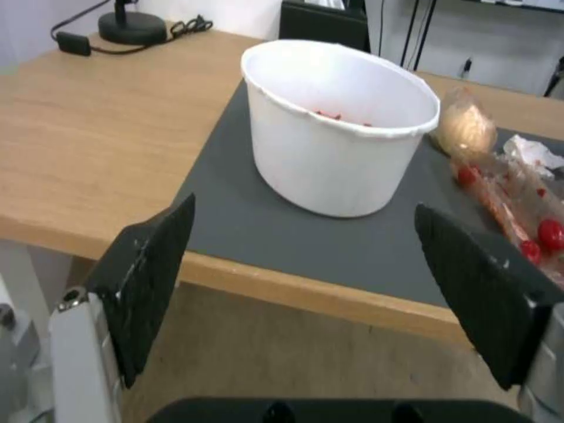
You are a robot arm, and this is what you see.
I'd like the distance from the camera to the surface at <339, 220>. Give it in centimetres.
32.3 centimetres.

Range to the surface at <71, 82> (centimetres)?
47.3 centimetres.

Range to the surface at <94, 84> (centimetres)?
48.1 centimetres.

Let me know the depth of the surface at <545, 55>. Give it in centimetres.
265.4 centimetres.

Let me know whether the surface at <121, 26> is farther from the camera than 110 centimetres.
No.

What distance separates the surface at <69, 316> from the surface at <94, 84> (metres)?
0.522 metres.

